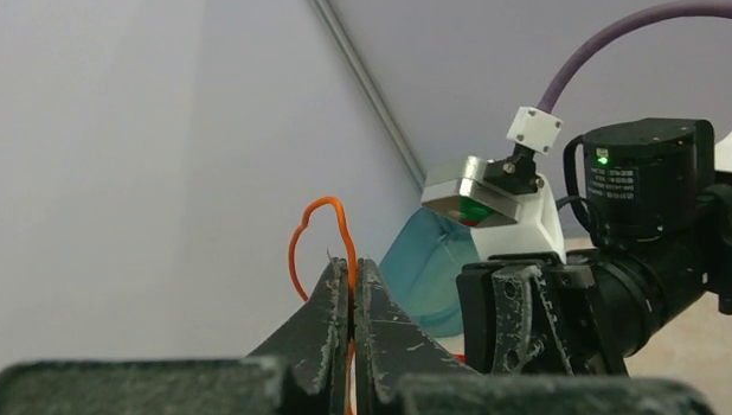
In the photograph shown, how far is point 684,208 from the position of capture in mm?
282

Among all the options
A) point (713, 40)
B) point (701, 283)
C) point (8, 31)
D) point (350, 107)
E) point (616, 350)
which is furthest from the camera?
point (350, 107)

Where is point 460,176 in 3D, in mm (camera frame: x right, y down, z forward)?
(47, -16, 258)

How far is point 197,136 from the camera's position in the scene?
0.80 m

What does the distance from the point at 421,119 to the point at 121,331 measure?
701 millimetres

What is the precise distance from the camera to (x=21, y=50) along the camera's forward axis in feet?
2.06

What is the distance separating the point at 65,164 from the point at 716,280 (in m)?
0.71

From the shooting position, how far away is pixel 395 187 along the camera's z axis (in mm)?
1156

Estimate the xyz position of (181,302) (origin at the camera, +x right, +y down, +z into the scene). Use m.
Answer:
(-0.281, 0.145, 0.771)

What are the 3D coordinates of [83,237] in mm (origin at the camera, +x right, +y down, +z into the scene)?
(-379, 40, 673)

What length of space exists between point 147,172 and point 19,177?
6.49 inches

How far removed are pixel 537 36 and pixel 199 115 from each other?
1.865 feet

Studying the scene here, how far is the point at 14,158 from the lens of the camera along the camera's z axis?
2.026 ft

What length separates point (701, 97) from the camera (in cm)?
78.6

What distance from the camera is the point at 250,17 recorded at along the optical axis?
88.9 centimetres

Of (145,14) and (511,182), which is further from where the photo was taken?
(145,14)

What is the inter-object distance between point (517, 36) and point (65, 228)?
754mm

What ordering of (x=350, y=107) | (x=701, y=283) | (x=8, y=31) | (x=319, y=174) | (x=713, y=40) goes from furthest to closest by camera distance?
1. (x=350, y=107)
2. (x=319, y=174)
3. (x=713, y=40)
4. (x=8, y=31)
5. (x=701, y=283)

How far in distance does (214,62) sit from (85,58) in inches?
8.00

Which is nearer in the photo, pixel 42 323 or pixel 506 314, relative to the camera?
pixel 506 314

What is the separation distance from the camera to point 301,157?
3.153 feet

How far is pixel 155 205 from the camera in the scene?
0.75 m

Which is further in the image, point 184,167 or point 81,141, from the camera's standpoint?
point 184,167
